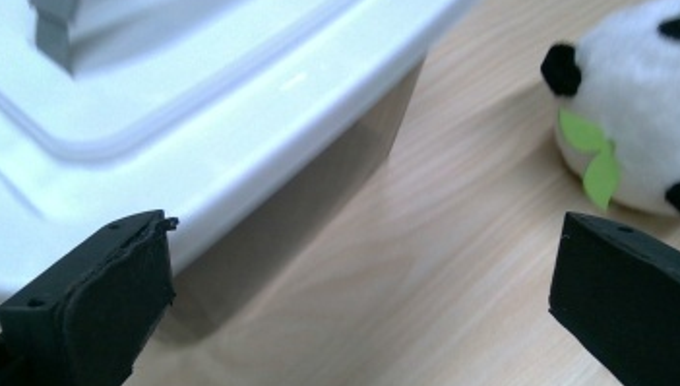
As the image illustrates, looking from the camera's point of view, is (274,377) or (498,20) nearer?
(274,377)

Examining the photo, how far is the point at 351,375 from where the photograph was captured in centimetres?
21.2

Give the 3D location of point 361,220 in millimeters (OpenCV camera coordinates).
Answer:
(13, 17, 265)

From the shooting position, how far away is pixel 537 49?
0.379 meters

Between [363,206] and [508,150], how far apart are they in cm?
11.9

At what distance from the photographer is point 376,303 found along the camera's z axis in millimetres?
235

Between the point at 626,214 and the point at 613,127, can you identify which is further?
the point at 626,214

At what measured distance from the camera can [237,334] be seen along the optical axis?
220 millimetres

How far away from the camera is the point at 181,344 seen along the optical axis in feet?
0.704

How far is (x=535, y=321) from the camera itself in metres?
0.235

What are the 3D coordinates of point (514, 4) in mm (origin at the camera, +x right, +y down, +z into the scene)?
(168, -181, 418)

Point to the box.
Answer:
[154,121]

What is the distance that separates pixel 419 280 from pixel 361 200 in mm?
63

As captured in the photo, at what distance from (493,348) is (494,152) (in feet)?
0.462

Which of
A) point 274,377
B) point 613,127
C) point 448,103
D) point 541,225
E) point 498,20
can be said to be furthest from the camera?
point 498,20

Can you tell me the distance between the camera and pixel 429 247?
0.847ft

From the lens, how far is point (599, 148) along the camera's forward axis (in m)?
0.244

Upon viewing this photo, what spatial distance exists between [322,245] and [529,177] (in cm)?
15.3
